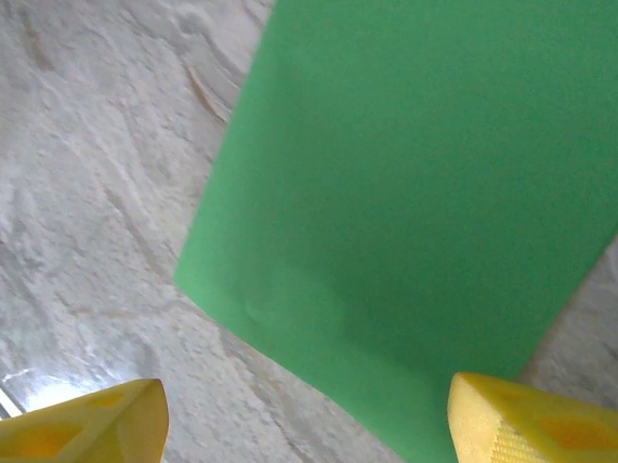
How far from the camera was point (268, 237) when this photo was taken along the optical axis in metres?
0.12

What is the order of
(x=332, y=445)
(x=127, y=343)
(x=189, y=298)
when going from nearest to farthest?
1. (x=332, y=445)
2. (x=189, y=298)
3. (x=127, y=343)

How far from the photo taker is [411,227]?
0.339ft

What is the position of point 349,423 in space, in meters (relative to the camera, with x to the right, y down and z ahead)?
(0.011, 0.054, 0.117)

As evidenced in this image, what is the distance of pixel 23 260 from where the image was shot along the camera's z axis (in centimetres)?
19.9

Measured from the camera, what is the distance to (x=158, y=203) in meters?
0.15

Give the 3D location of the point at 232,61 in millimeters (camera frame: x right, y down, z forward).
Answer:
(-23, -51, 126)

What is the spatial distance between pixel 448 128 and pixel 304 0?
5.3 centimetres

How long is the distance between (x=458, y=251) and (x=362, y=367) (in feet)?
0.14

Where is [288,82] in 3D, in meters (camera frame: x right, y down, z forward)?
(-0.006, -0.041, 0.117)

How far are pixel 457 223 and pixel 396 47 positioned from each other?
0.04 m

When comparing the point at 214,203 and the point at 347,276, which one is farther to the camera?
the point at 214,203

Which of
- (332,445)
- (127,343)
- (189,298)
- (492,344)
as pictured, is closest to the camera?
(492,344)

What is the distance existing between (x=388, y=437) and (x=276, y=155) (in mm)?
83

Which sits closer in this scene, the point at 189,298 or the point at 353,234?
the point at 353,234

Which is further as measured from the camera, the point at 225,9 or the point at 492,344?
the point at 225,9

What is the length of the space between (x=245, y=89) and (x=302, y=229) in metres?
0.04

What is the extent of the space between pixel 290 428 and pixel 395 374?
0.04 m

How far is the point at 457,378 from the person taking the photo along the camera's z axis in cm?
9.0

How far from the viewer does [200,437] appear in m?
0.15

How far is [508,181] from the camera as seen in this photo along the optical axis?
92 millimetres

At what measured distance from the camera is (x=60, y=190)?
178 millimetres

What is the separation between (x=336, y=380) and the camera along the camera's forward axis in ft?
0.39
